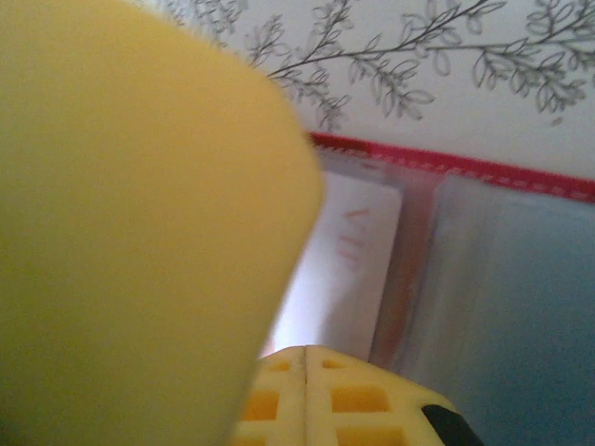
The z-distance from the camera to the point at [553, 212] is 0.064 metres.
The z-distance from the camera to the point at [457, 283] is 0.075 metres.
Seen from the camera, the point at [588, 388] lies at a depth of 0.063 metres.
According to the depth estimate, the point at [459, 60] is 0.072 metres from the camera.
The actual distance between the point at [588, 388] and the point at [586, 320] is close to 0.012 metres.
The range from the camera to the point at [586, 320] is 0.062 metres.
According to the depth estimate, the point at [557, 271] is 0.064 metres from the camera.
